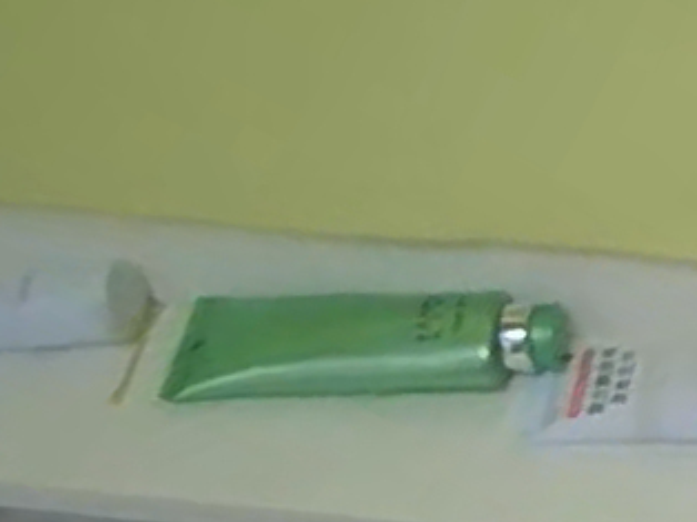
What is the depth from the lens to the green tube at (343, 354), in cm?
55.9
